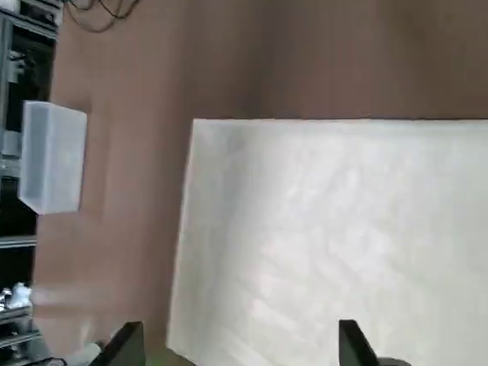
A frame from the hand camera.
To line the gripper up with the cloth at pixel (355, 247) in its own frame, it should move 126mm right and 29mm down.
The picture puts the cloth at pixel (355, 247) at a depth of 418mm.
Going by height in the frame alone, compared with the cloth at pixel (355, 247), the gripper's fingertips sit lower.
